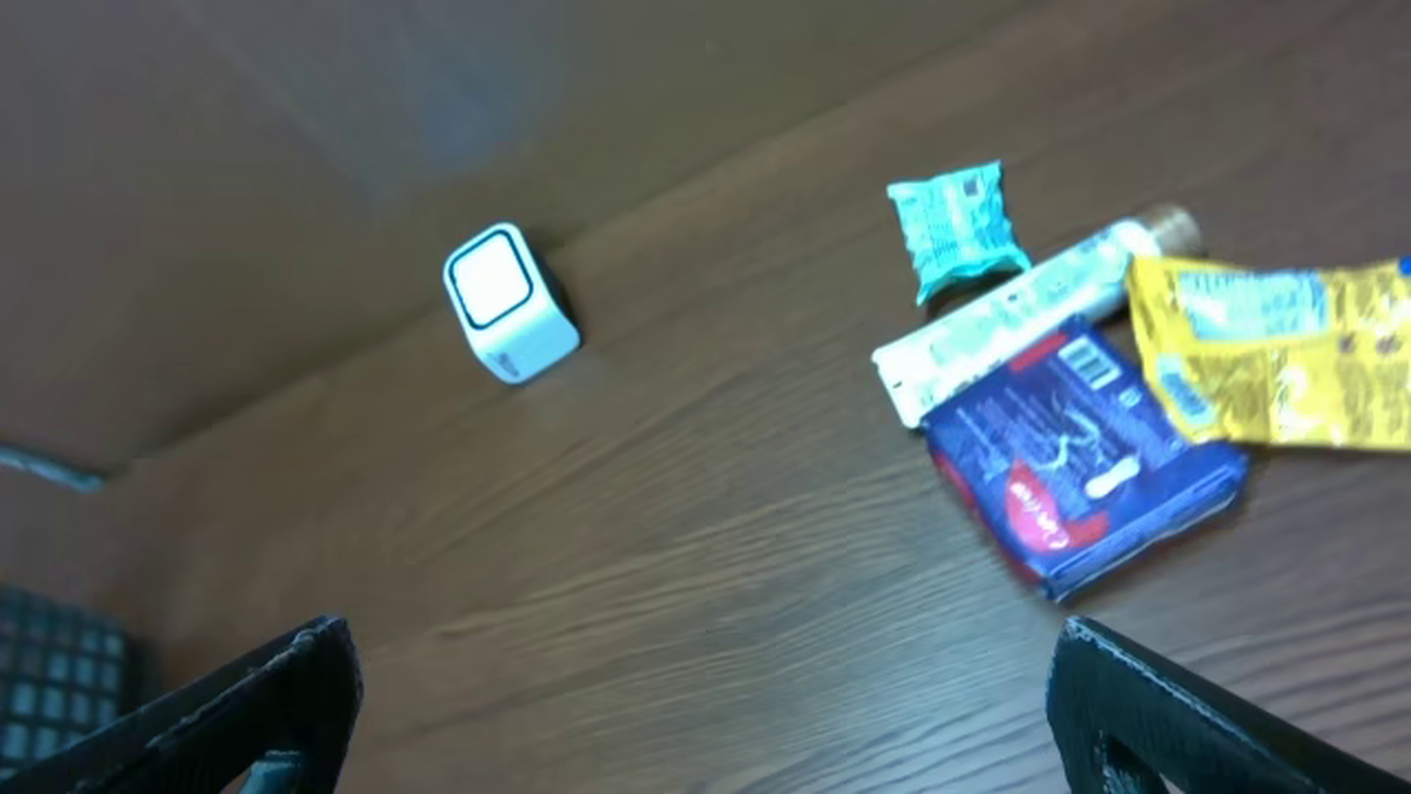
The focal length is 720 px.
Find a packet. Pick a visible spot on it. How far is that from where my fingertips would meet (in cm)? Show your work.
Where the fingertips would meet: at (697, 656), depth ≈ 9.5 cm
Packet: at (1275, 353), depth ≈ 39.2 cm
Ahead = object depth − fingertip depth = 39.2 − 9.5 = 29.7 cm
Right of the fingertips ≈ 32.0 cm
Down from the fingertips ≈ -5.7 cm
Total distance = √(ahead² + right² + down²) = √(29.7² + 32.0² + (-5.7)²) = 44.0 cm
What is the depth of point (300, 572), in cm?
69.9
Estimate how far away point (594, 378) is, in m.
0.65
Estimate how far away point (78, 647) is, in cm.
64.6
